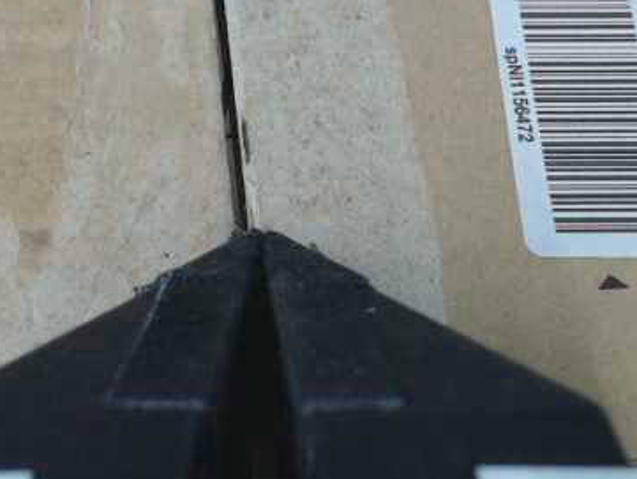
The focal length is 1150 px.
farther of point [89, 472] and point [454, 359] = point [454, 359]
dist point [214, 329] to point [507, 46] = 89 mm
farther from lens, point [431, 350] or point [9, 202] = point [9, 202]
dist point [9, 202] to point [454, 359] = 88 mm
